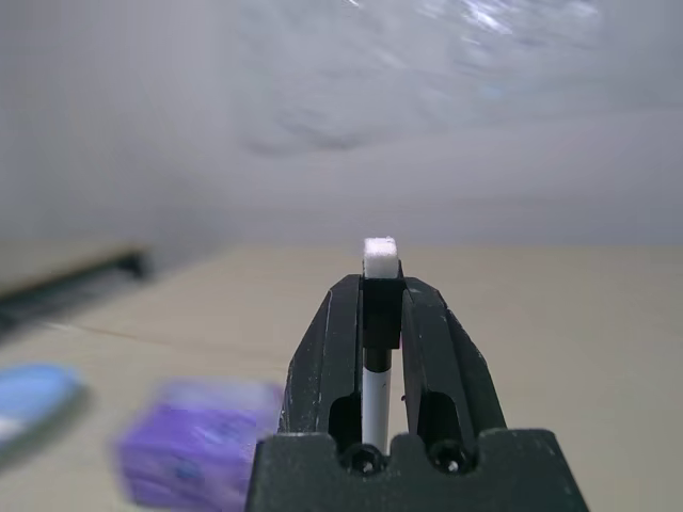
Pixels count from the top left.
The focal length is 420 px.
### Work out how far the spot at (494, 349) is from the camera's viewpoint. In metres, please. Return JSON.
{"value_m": 0.53}

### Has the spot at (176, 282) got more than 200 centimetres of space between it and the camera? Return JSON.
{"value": false}

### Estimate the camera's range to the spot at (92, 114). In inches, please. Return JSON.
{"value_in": 61}

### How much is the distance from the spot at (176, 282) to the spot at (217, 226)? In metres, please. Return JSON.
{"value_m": 0.54}

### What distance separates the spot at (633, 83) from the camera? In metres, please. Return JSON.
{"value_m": 0.97}

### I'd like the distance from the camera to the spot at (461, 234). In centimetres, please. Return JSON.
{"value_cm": 118}

